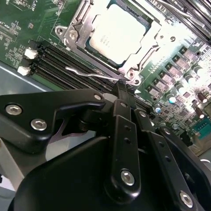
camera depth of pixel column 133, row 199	2.3 inches.
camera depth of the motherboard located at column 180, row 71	7.2 inches.
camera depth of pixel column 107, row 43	6.4 inches.
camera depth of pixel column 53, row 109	3.3 inches.
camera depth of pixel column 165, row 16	6.1 inches.
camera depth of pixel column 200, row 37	6.4 inches.
